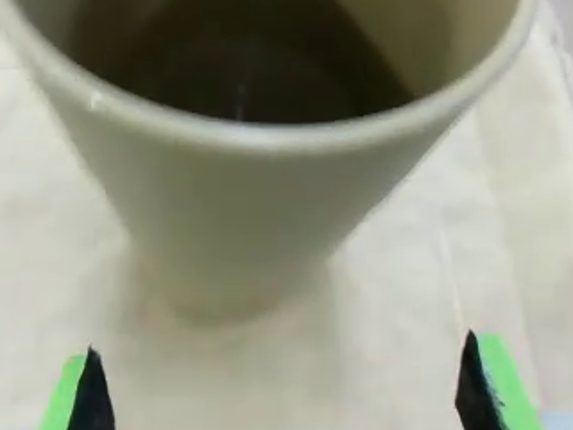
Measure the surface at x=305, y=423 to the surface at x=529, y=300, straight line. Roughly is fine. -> It's about 95mm.
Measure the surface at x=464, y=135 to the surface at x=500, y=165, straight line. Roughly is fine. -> It's about 20mm.
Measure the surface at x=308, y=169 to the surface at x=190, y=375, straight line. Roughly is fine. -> It's about 150mm.
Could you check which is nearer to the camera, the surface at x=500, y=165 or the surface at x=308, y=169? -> It looks like the surface at x=308, y=169 is nearer.
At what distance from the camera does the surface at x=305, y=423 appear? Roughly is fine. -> Maybe 213mm.
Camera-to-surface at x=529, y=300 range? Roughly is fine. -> Somewhere near 234mm.
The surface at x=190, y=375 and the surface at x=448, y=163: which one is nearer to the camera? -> It's the surface at x=190, y=375.
